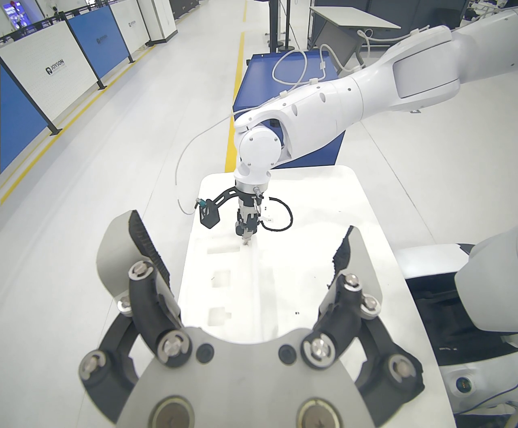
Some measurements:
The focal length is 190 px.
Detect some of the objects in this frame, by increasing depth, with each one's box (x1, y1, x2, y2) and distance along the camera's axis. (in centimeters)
white folding table: [178, 166, 455, 428]; 51.0 cm
blue partition panel: [233, 50, 344, 169]; 77.6 cm
white folding table: [308, 6, 401, 65]; 209.1 cm
blue partition panel: [69, 6, 129, 77]; 303.7 cm
white partition panel: [110, 0, 150, 54]; 375.3 cm

